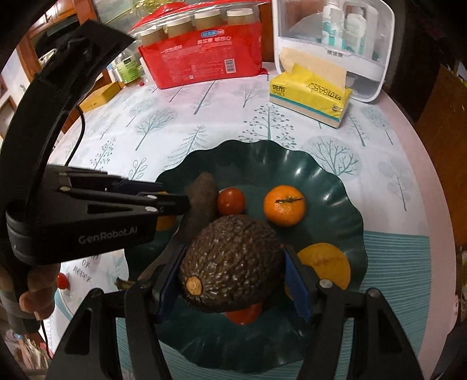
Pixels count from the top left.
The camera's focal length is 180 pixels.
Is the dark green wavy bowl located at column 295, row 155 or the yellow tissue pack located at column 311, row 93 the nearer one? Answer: That's the dark green wavy bowl.
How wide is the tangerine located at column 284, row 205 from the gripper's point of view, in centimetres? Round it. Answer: Somewhere near 4 centimetres.
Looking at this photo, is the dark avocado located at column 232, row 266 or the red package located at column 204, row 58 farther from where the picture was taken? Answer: Farther: the red package
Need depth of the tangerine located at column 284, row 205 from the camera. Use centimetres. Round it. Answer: It's roughly 15 centimetres from the lens.
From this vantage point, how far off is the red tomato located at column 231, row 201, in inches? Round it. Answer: 7 inches or so.
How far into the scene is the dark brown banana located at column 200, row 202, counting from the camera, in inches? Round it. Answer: The dark brown banana located at column 200, row 202 sits about 6 inches away.
